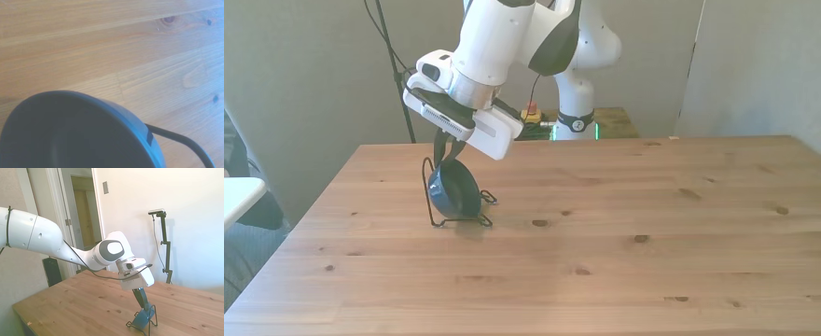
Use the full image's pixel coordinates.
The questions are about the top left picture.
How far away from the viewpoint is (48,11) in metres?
0.24

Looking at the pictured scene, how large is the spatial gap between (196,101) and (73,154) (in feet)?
0.59

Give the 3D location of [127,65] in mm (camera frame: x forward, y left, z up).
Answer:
(276, -17, 21)

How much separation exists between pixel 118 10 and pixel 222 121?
0.668 feet

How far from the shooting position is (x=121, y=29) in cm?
27.5

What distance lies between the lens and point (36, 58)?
0.23 metres

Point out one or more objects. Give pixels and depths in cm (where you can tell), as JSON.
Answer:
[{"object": "bowl", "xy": [77, 142], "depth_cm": 21.0}, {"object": "wire", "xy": [187, 141]}]

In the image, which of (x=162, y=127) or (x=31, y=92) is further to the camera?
(x=162, y=127)

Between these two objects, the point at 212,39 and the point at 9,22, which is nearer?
the point at 9,22

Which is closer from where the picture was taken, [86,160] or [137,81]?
[86,160]

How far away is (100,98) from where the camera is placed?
10.09 inches

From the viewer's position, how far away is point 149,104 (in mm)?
286

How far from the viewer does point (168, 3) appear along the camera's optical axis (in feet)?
1.02

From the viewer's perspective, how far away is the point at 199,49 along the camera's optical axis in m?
0.33

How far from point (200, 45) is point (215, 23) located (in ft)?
0.15

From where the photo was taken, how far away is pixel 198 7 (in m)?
0.34

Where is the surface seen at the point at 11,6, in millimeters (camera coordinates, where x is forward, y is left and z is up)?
(220, 86, 67)

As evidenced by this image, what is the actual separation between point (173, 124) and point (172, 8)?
0.14 meters
